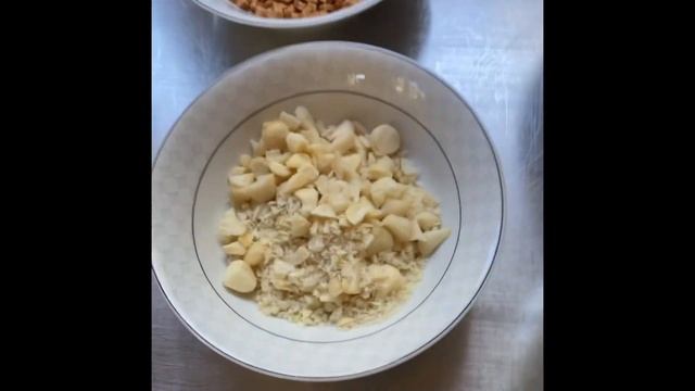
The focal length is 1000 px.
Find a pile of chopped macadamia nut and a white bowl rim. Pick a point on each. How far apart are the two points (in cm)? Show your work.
Pile of chopped macadamia nut: at (328, 222), depth ≈ 60.7 cm
White bowl rim: at (487, 274), depth ≈ 58.6 cm
Gap across the image ≈ 9.8 cm
Depth gap = 60.7 - 58.6 = 2.1 cm
Distance = sqrt(gap across the image^2 + depth gap^2) = sqrt(9.8^2 + 2.1^2) = 10.0 cm
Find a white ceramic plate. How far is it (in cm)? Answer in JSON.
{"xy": [328, 100], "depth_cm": 64.8}
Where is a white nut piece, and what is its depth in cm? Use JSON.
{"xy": [256, 190], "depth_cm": 62.4}
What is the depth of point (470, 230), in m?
0.607
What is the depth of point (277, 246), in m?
0.618
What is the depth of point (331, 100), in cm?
64.8
